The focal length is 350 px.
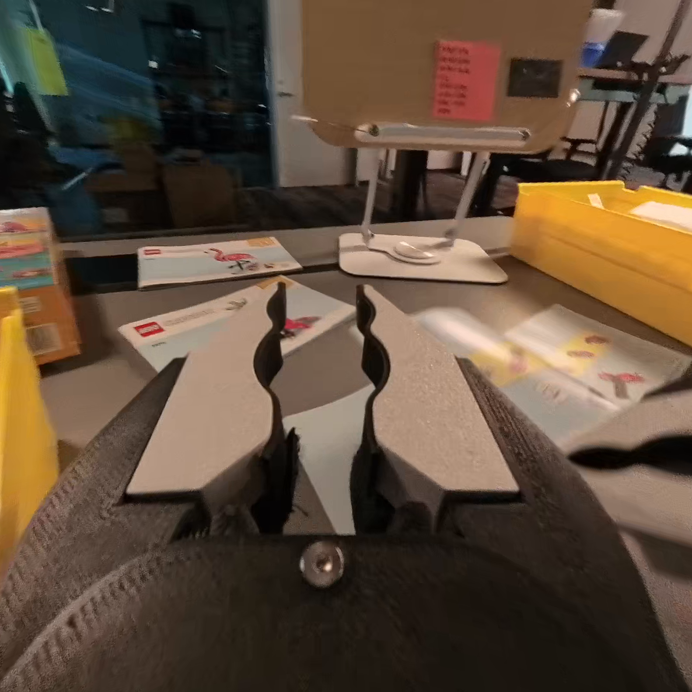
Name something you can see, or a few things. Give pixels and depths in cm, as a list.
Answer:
- closed booklet (187, 329): 32.4 cm
- stand (420, 263): 49.2 cm
- cardboard panel (429, 18): 37.4 cm
- open booklet (566, 363): 33.6 cm

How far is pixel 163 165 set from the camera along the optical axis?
8.558 ft

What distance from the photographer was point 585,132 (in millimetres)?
3655

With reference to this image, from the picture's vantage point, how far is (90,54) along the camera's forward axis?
3.513m

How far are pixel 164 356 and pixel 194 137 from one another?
184.36 inches

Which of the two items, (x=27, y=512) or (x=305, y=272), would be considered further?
(x=305, y=272)

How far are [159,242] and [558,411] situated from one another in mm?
533

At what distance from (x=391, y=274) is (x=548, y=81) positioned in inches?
11.83

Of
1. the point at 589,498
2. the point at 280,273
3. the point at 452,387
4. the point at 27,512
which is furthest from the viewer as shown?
the point at 280,273

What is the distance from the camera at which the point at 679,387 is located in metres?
0.159

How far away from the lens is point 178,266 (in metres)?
0.433

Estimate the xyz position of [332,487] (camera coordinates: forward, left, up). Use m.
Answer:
(0.216, 0.010, -0.083)

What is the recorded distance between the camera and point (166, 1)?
336.8 cm

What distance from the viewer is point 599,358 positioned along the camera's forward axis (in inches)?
13.63

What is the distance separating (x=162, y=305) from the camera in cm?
36.2

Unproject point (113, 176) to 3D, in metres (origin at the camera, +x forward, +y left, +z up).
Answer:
(2.376, 1.690, 1.234)

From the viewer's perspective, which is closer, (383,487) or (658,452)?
(383,487)

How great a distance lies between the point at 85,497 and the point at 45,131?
5.272 m
